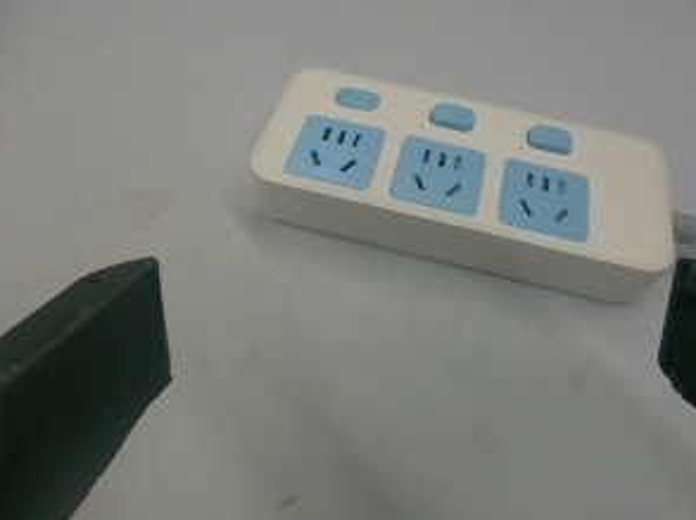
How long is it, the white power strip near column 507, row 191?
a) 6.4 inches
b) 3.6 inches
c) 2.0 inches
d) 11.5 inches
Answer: a)
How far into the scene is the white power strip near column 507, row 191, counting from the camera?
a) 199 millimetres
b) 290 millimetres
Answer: a)
